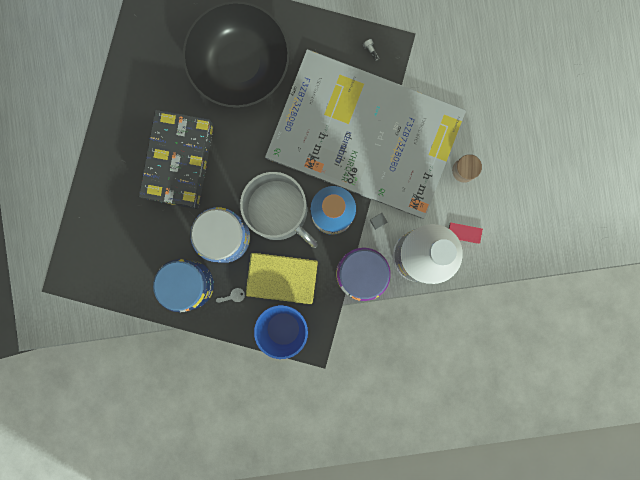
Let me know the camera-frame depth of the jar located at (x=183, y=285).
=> 4.3 ft
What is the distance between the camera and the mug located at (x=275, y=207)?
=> 4.7 ft
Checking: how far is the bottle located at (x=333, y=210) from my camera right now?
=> 4.2 ft
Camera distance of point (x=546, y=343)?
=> 6.8 ft
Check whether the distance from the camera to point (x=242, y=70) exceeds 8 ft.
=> no
